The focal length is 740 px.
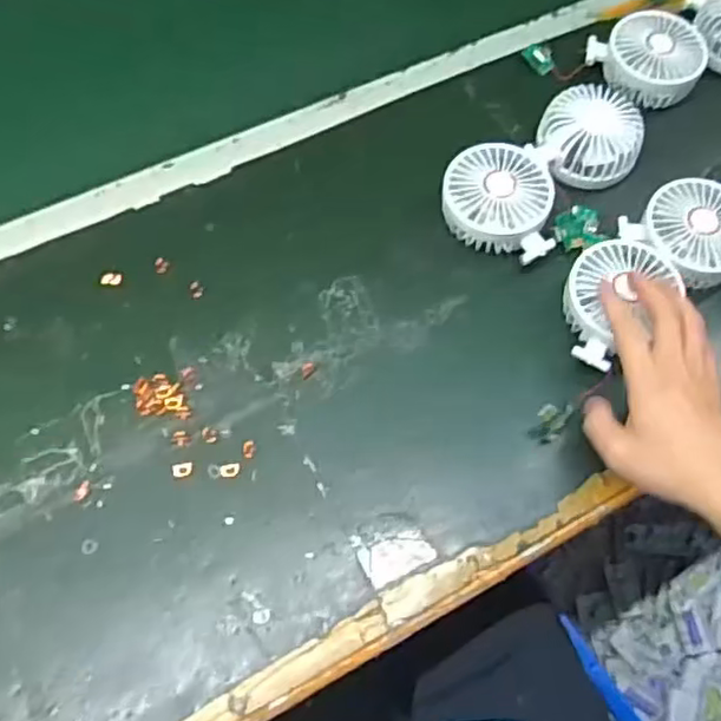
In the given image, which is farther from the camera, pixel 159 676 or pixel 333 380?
pixel 333 380

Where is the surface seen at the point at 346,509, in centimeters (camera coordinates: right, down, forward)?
(-0.9, 10.5, 52.0)

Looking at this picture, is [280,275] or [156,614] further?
[280,275]

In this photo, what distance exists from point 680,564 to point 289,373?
817mm

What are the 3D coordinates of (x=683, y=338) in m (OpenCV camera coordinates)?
(0.216, -0.015, 0.477)

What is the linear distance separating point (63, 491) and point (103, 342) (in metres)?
0.11

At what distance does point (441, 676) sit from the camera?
61.1 centimetres

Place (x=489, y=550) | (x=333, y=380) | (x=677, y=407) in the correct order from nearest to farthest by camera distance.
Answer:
(x=677, y=407) < (x=489, y=550) < (x=333, y=380)

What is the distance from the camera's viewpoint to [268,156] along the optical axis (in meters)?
0.64

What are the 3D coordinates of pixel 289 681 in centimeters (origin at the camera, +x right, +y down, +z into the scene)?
(-4.5, 20.6, 47.8)

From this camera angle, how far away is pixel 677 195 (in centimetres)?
56.6

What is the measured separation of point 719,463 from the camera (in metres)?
0.45

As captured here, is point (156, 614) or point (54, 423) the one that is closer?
point (156, 614)

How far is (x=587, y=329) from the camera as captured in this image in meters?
0.54

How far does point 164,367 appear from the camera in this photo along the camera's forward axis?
56.8cm

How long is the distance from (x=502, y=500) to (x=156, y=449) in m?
0.25

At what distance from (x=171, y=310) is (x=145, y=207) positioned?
0.10m

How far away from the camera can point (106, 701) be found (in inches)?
18.99

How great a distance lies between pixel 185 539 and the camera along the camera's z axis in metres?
0.52

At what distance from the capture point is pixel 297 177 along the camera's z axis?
24.87 inches

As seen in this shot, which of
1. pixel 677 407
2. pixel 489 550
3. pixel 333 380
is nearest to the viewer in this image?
pixel 677 407

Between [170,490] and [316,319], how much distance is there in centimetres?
16.7

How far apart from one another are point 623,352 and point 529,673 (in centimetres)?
28.1
